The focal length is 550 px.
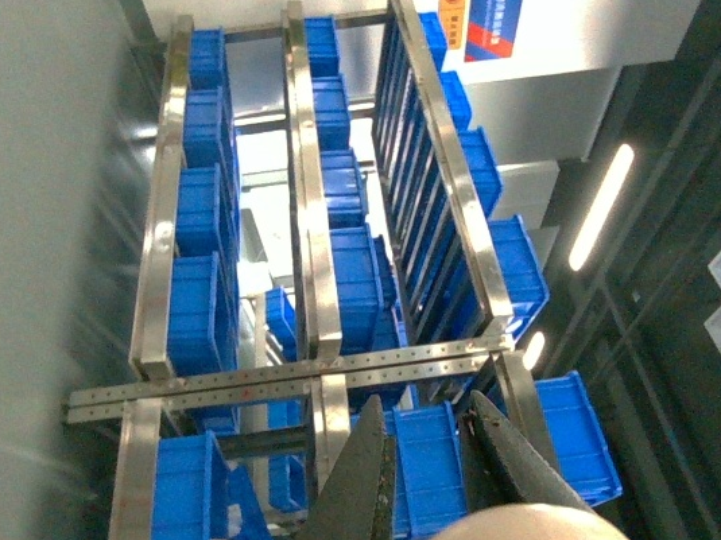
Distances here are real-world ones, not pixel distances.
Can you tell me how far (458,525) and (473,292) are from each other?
71.22 inches

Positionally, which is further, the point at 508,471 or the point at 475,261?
the point at 475,261

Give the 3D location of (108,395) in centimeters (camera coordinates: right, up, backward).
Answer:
(-78.8, -39.4, -168.1)

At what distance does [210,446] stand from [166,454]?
0.131 metres

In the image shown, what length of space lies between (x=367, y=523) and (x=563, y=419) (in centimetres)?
165.2

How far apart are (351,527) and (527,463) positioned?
2.8cm

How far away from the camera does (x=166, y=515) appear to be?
1.442m

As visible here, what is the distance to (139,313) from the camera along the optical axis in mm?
1697

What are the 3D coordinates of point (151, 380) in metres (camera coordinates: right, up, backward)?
(-0.672, -0.358, -1.733)

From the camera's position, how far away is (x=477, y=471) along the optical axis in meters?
0.085

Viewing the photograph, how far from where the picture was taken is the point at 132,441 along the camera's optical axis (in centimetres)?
153.9

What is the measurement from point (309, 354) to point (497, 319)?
0.611 m

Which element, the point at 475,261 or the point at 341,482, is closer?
the point at 341,482

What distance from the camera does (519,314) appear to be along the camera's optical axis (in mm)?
1826

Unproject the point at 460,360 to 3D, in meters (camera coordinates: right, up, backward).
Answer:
(0.326, -0.296, -1.750)

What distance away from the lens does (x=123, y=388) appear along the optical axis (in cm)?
167.4

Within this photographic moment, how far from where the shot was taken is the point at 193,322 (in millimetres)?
1753

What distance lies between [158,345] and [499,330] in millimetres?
1079

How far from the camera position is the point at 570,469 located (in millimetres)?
1469

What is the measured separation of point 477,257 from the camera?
5.835 ft
